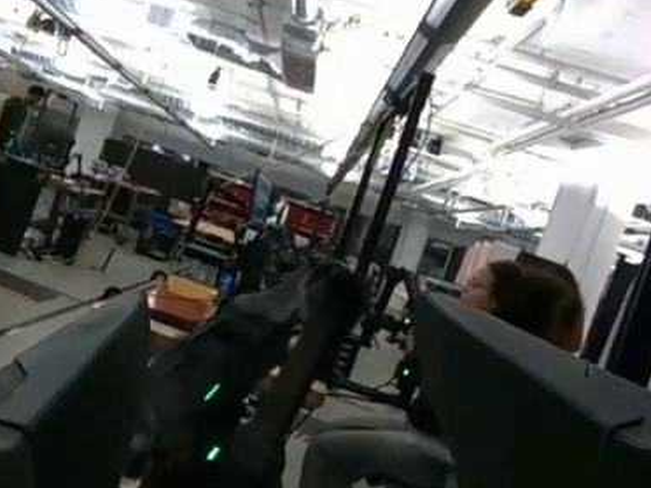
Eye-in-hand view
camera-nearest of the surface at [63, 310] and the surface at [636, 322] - The surface at [636, 322].
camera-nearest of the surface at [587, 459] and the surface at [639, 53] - The surface at [587, 459].
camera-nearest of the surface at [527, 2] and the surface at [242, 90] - The surface at [527, 2].
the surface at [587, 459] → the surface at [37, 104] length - 20.3 feet.
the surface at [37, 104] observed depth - 17.5 feet.
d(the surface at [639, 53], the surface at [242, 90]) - 11.2 feet.
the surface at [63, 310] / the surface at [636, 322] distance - 14.3 feet.
